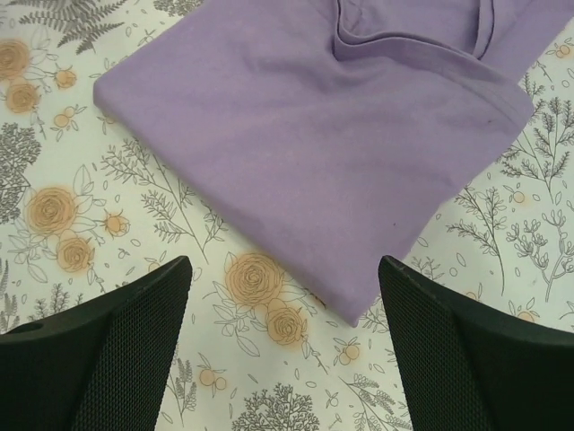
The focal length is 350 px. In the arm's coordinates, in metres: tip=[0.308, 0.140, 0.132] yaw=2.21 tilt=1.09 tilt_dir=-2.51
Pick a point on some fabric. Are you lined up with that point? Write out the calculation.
Fabric: at (326, 121)
Where the gripper would land if lowered straight down: (285, 279)
Gap right in the image ≈ 0.033 m
Gap up in the image ≈ 0.127 m
Image right, in the arm's axes = (cos(yaw), sin(yaw)) = (cos(2.21), sin(2.21)) = (-0.597, 0.803)
Image up, in the arm's axes = (-sin(yaw), cos(yaw)) = (-0.803, -0.597)
Move = gap right × image right + gap up × image up = 0.033 × (-0.597, 0.803) + 0.127 × (-0.803, -0.597) = (-0.122, -0.049) m
Target = tip + move = (0.308, 0.140) + (-0.122, -0.049) = (0.186, 0.091) m
Length of the move = √((-0.122)² + (-0.049)²) = 0.131 m
Lined up (within 0.02 m)? 0.131 ≥ 0.02, so no
